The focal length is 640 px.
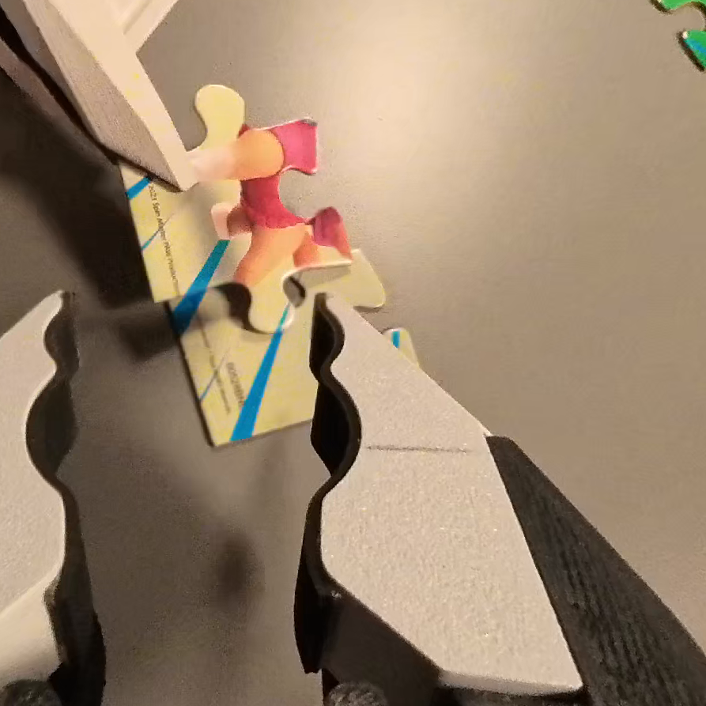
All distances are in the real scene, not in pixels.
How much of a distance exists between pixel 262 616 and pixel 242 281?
87 mm

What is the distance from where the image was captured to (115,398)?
0.160m

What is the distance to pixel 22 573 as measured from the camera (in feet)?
0.214

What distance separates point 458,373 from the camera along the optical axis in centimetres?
18.4

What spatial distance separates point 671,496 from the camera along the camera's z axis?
0.183 m

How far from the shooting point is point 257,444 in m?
0.164

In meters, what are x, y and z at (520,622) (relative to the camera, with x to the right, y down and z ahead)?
(0.016, 0.028, 0.073)

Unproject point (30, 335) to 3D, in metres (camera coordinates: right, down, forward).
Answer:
(-0.059, -0.003, 0.105)

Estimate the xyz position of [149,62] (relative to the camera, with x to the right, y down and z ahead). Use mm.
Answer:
(-69, -98, 203)

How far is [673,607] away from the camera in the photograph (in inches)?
6.77

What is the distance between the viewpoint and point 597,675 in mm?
70

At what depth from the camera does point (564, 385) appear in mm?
189

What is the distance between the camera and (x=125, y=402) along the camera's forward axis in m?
0.160
